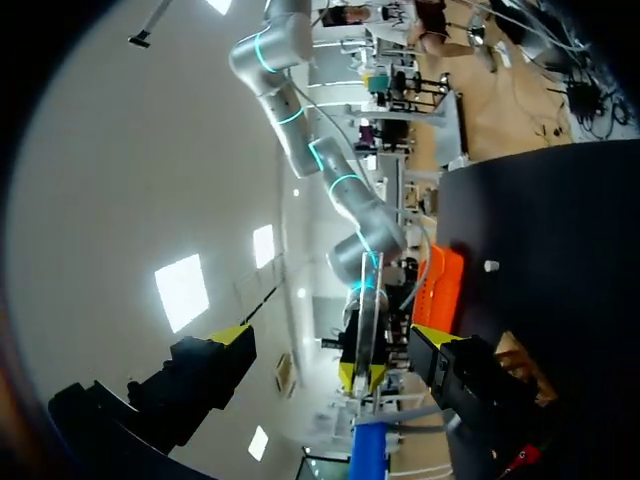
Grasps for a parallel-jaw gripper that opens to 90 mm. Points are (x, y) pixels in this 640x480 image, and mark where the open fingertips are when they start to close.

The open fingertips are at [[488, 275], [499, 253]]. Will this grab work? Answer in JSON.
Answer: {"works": true}

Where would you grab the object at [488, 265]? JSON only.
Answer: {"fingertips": [[494, 276], [495, 255]]}

